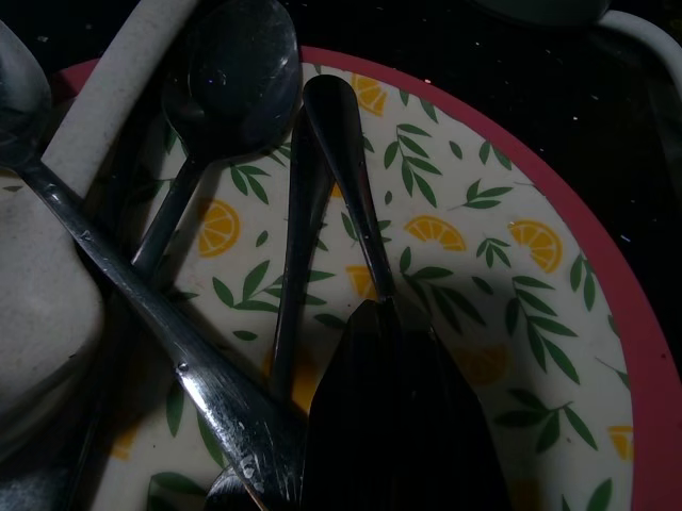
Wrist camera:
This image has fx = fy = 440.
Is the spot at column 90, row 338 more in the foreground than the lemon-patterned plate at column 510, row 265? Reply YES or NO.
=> YES.
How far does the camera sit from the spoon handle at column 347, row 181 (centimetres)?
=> 13.2 centimetres.
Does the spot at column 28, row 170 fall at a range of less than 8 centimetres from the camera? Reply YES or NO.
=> NO.
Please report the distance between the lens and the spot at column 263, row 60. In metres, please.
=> 0.143 metres.
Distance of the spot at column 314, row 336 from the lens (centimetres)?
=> 11.1 centimetres.
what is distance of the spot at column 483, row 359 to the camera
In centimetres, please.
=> 11.9 centimetres.
